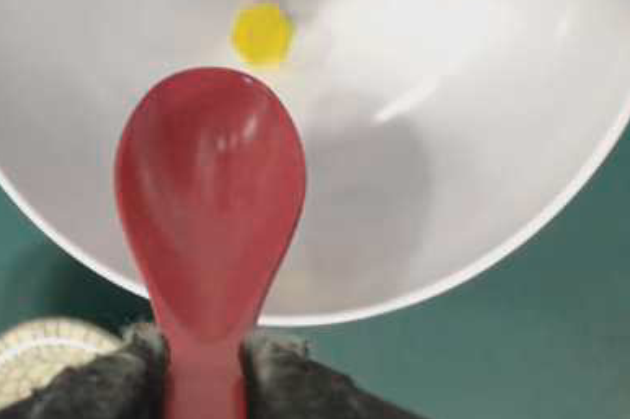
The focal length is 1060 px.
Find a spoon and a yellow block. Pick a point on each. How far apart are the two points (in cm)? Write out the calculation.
Spoon: at (208, 232), depth ≈ 16.7 cm
Yellow block: at (260, 30), depth ≈ 24.6 cm
Gap in the image plane ≈ 5.4 cm
Depth gap = 24.6 - 16.7 = 7.9 cm
Distance = √(gap in the image plane² + depth gap²) = √(5.4² + 7.9²) = 9.6 cm
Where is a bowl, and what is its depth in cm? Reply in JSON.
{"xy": [521, 199], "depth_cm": 20.9}
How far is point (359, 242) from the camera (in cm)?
22.5
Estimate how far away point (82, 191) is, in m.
0.234
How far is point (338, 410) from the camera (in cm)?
11.4
